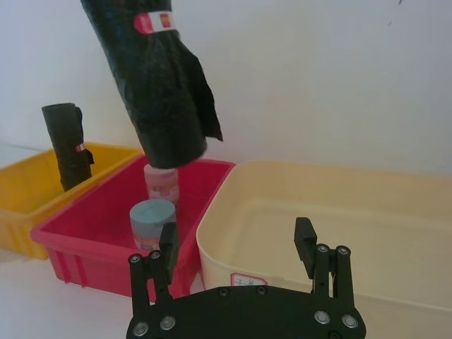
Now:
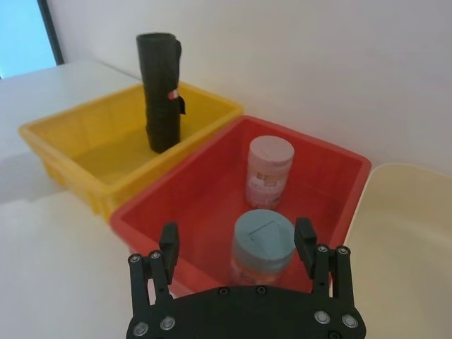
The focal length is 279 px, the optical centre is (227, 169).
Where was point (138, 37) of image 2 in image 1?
[43, 108]
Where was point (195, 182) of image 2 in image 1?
[106, 207]
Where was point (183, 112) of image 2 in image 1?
[92, 162]
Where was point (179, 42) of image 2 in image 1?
[78, 108]
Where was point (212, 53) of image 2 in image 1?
[112, 118]
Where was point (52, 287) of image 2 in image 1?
out of view
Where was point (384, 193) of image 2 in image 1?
[252, 185]
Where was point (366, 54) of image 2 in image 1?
[217, 97]
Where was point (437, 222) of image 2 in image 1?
[291, 196]
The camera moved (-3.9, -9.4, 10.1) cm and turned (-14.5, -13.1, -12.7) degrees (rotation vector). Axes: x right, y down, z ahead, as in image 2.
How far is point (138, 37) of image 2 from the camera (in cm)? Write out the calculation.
Same point in image 1: (43, 108)
Lens distortion: small
With the camera's turn undone = (43, 108) rotated by (14.5, 13.1, 12.7) degrees = (134, 7)
Disparity in y = 7 - 37 = -30 px
Pixels from centre = 7 - 169 = -162 px
Depth = (focal length * move down - pixels from centre * move ahead) / disparity = (279 * (-9.4) - (-162) * 10.1) / (-30) = (-2622.6 - (-1636.2)) / (-30) = -986.4 / (-30) = 32.9 cm
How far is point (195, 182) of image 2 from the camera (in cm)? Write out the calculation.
Same point in image 1: (106, 207)
Lens distortion: small
With the camera's turn undone = (106, 207) rotated by (14.5, 13.1, 12.7) degrees = (178, 117)
Disparity in y = 117 - 182 = -65 px
Pixels from centre = 117 - 169 = -52 px
Depth = (focal length * move down - pixels from centre * move ahead) / disparity = (279 * (-9.4) - (-52) * 10.1) / (-65) = (-2622.6 - (-525.2)) / (-65) = -2097.4 / (-65) = 32.3 cm
